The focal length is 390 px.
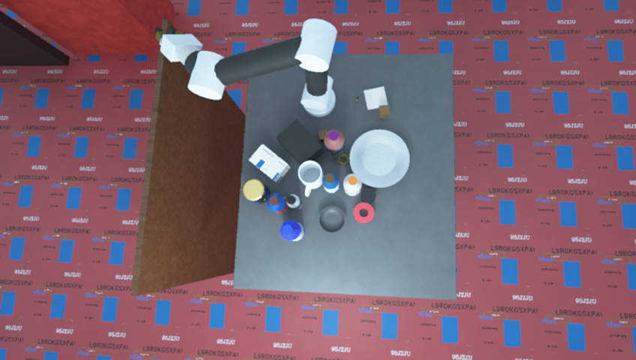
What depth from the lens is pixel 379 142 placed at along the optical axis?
1399mm

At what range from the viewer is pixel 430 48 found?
7.872 feet

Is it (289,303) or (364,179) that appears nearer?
(364,179)

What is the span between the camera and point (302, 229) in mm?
1310

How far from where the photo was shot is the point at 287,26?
2506mm

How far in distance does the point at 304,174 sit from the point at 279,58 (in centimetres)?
49.3

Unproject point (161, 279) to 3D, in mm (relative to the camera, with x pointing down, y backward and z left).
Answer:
(338, -1312, 532)

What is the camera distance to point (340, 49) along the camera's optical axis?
244.8 centimetres

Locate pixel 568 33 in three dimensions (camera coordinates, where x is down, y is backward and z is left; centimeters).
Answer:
(-89.1, -234.2, -152.4)

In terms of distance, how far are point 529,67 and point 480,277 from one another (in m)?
1.29

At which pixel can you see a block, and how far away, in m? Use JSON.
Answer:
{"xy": [384, 111], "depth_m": 1.384}

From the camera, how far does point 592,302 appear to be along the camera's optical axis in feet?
6.83

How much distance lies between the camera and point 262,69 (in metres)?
1.04

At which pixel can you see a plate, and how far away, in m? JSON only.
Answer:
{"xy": [379, 158], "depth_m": 1.389}

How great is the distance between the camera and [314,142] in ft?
4.36

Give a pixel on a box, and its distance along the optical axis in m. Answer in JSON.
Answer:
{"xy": [300, 143], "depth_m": 1.331}

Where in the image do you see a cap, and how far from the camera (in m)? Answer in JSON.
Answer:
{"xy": [368, 196], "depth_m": 1.355}

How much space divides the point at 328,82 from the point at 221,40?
4.896ft

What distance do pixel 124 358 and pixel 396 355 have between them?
1565 mm

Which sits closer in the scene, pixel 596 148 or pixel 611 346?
pixel 611 346

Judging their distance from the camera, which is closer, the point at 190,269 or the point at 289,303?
the point at 190,269
